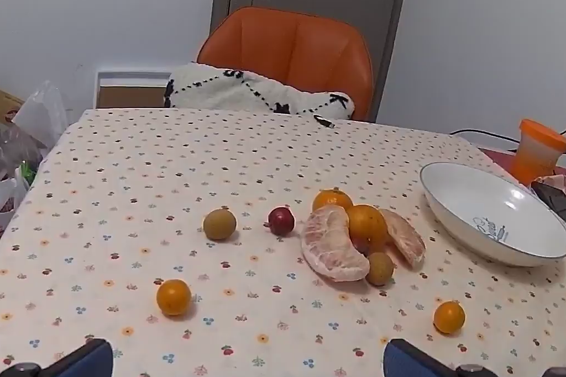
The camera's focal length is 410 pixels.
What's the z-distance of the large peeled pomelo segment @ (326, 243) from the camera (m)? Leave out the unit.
0.33

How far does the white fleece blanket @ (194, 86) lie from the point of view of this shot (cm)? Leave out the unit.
96

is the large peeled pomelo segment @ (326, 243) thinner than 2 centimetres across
No

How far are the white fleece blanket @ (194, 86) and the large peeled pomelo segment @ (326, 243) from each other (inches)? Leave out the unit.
30

